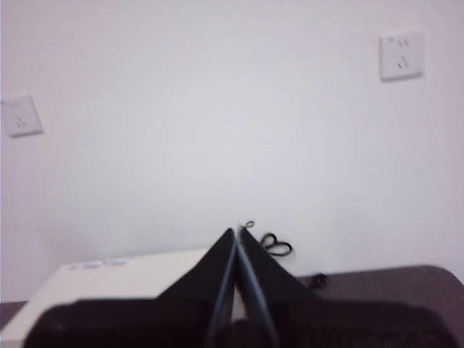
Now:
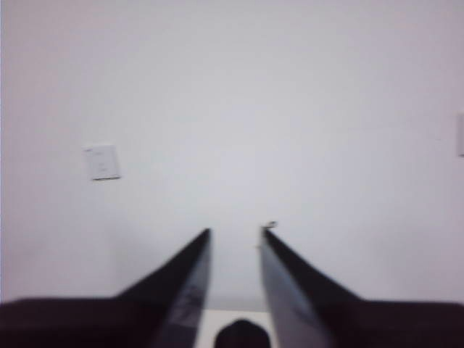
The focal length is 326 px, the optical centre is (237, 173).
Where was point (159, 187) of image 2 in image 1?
[88, 139]
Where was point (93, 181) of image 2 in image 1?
[11, 138]
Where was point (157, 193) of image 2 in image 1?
[87, 145]
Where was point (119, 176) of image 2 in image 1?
[39, 131]
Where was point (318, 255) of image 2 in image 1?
[261, 194]
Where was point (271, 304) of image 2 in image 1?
on the gripper
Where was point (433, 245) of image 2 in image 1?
[366, 171]
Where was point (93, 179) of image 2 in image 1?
[11, 136]
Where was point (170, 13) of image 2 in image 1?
out of view
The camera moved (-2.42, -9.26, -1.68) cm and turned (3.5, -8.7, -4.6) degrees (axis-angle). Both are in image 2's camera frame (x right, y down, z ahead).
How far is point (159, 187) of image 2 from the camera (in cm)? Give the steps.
Same point in image 1: (88, 139)
Lens distortion: small
Without the rotation = (88, 139) rotated by (-3.5, 8.7, 4.6) degrees = (147, 151)
Shift in y = 151 − 187 = -36 px
Pixels from centre = 151 − 173 = -22 px
Depth = (focal length × move down − pixels from centre × move ahead) ÷ shift = (326 × (-9.26) − (-22) × (-1.68)) ÷ (-36) = (-3018.76 − 36.96) ÷ (-36) = -3055.72 ÷ (-36) = 84.9 cm
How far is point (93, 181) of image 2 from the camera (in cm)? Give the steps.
Same point in image 1: (11, 138)
Lens distortion: small
Without the rotation = (11, 138) rotated by (-3.5, 8.7, 4.6) degrees = (81, 146)
Shift in y = 146 − 181 = -35 px
Pixels from centre = 146 − 173 = -27 px
Depth = (focal length × move down − pixels from centre × move ahead) ÷ shift = (326 × (-9.26) − (-27) × (-1.68)) ÷ (-35) = (-3018.76 − 45.36) ÷ (-35) = -3064.12 ÷ (-35) = 87.5 cm
